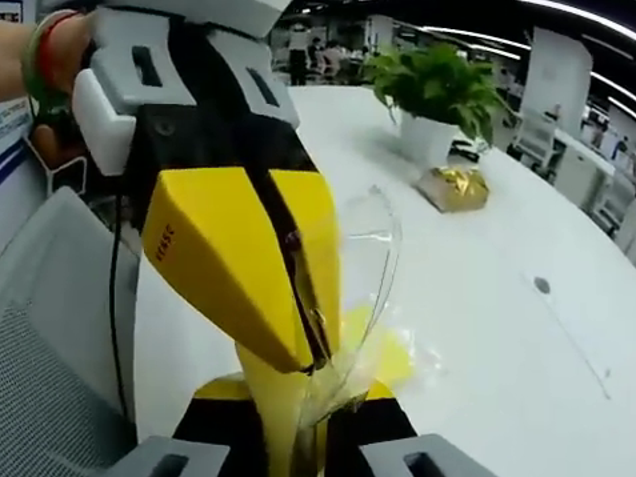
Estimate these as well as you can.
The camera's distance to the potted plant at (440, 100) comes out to 0.541 meters.
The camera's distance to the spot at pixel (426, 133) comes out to 0.613 meters.
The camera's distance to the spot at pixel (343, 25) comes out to 4.413 meters.
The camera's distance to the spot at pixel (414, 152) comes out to 0.675 meters.
